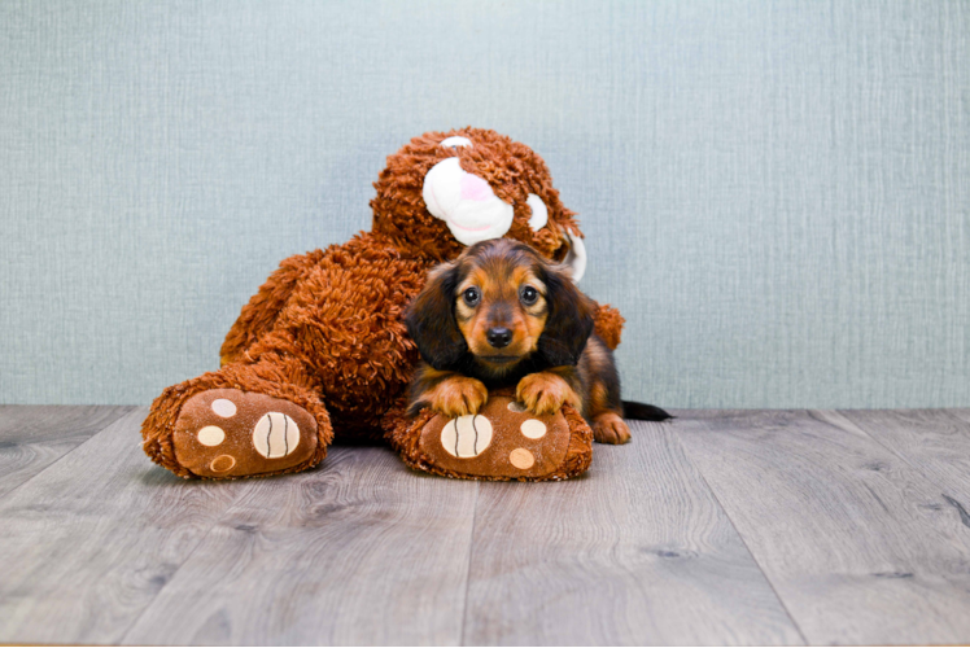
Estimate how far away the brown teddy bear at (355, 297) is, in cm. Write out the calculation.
Opposite edges: (140, 432), (591, 432)
Real size: about 32.2 cm
Size in pixels = 591 - 140 = 451 px
Focal length: about 1110 px
Depth = focal length * real size / size in pixels = 1110 * 32.2 / 451 = 79.3 cm
